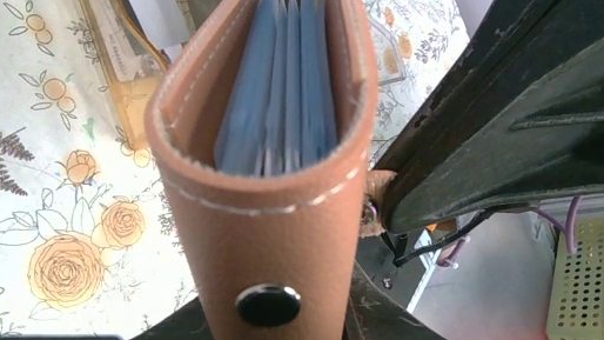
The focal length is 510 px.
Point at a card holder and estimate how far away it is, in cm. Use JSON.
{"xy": [266, 227], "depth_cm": 4.8}
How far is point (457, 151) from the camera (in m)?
0.108
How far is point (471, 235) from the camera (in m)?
0.626
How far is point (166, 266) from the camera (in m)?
0.308
